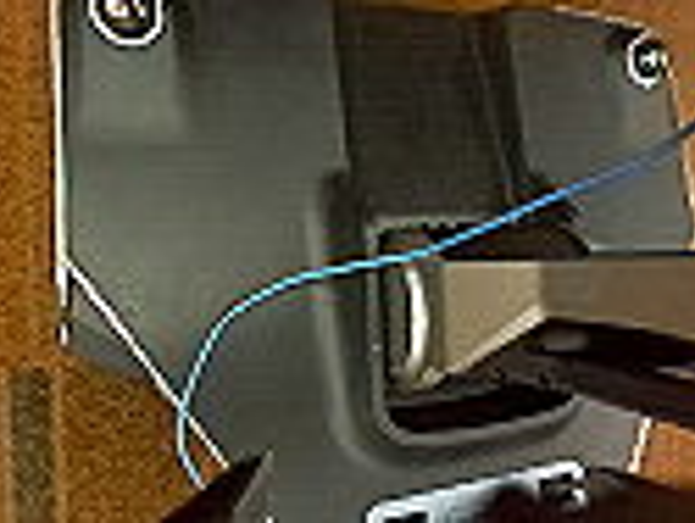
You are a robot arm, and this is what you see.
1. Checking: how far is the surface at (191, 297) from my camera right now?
38.6 centimetres
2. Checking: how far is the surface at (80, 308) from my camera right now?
37.4 centimetres
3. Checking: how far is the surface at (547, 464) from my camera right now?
47.4 centimetres
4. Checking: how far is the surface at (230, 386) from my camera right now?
38.6 centimetres
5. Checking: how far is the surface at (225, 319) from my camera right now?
38.0 centimetres
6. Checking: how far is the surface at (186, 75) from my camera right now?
40.9 centimetres
